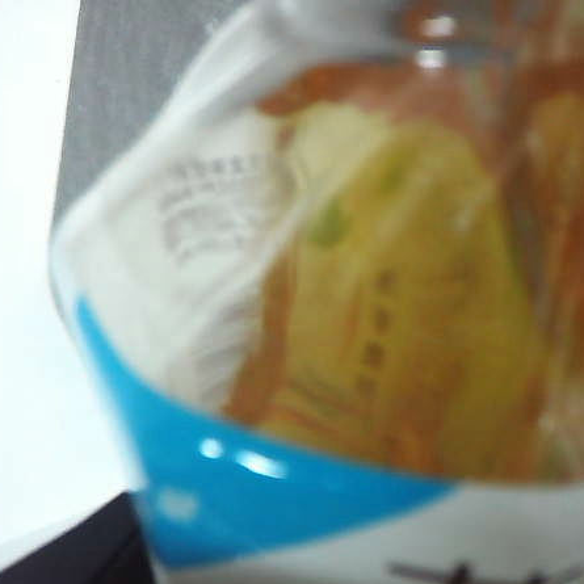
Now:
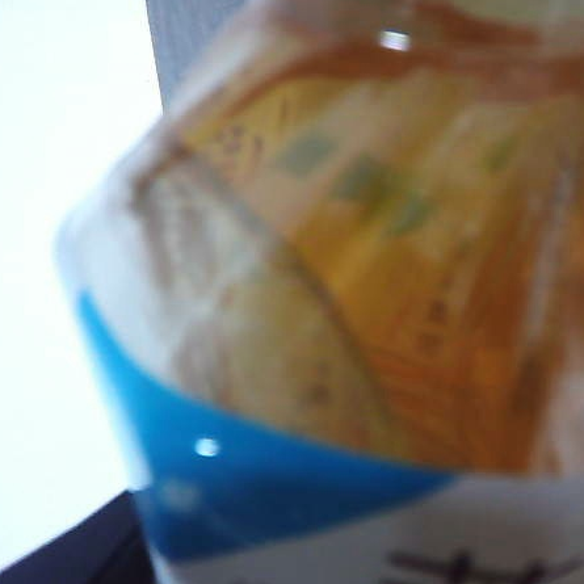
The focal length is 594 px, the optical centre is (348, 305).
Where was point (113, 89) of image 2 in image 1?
[21, 75]
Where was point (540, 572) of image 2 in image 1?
on the gripper
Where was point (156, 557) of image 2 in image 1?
on the gripper
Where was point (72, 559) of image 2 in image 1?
on the gripper
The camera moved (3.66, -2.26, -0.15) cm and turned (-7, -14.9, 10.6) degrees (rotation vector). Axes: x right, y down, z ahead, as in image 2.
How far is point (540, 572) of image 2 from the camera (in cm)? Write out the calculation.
Same point in image 1: it moves with the camera, so can't triangulate
Estimated depth ≈ 8.6 cm
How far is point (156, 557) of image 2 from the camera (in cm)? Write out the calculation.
Same point in image 1: it moves with the camera, so can't triangulate
Estimated depth ≈ 8.9 cm
